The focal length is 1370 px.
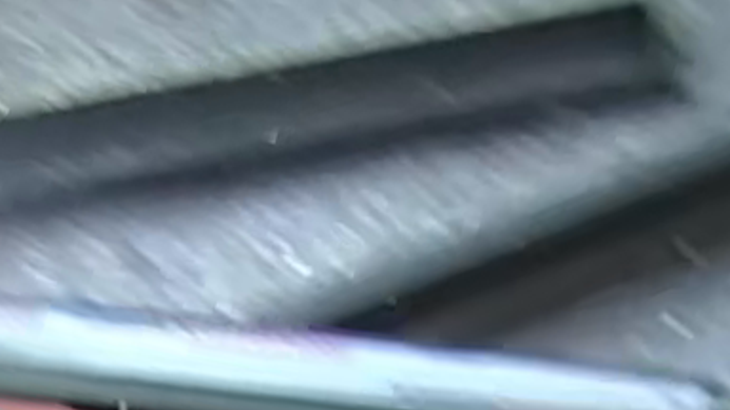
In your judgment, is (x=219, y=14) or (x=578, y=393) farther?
(x=219, y=14)

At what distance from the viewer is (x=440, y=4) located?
2.784ft

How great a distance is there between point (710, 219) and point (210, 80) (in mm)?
283

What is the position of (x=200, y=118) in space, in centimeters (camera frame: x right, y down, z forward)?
(-9.2, -4.8, 76.5)

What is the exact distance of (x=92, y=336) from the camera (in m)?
0.645

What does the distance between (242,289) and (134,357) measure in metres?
0.123

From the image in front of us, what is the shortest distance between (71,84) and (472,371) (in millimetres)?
306

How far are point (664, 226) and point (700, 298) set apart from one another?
4.3 cm

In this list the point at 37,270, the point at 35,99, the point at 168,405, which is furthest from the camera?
the point at 35,99

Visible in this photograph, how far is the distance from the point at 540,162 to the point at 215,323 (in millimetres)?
223

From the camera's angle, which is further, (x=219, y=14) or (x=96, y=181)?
(x=219, y=14)

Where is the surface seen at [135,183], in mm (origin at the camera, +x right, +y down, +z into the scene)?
(-128, -13, 764)

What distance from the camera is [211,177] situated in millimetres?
766

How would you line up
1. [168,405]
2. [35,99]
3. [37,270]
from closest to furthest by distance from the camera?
[168,405] < [37,270] < [35,99]

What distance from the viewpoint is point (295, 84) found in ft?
2.522

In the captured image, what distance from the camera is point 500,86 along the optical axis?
788mm

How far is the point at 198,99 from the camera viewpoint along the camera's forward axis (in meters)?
0.766

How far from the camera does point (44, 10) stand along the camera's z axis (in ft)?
2.755

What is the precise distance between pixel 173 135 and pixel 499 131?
183mm

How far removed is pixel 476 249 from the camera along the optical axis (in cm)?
71.7

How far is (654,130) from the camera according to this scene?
0.794 meters

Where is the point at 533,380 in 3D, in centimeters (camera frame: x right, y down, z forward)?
(7.9, 8.3, 65.7)

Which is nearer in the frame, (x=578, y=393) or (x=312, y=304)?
(x=578, y=393)
